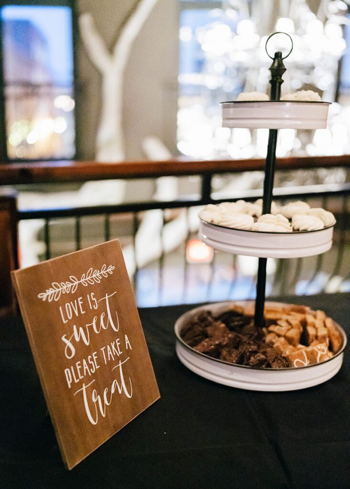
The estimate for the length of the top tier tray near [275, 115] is 0.6 feet.
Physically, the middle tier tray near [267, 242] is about 0.8 feet in length.
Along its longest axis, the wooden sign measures 1.0 feet.
